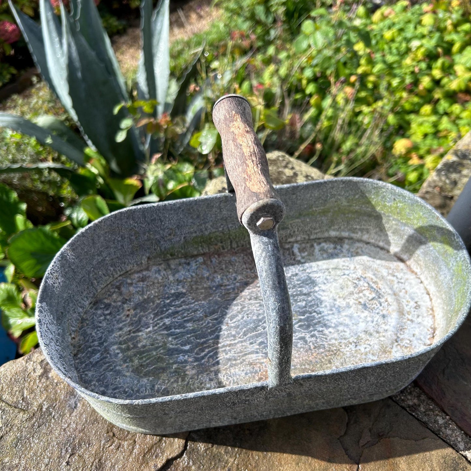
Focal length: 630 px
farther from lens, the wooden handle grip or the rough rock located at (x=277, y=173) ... the rough rock
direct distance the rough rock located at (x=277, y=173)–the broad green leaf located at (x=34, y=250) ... 12 inches
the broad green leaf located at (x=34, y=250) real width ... 2 inches
